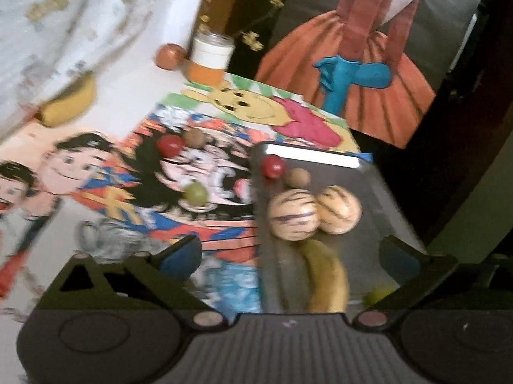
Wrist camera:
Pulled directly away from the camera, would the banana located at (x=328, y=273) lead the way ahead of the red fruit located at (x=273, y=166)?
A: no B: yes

A: no

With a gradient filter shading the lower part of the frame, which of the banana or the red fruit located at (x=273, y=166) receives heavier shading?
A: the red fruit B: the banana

B: the banana

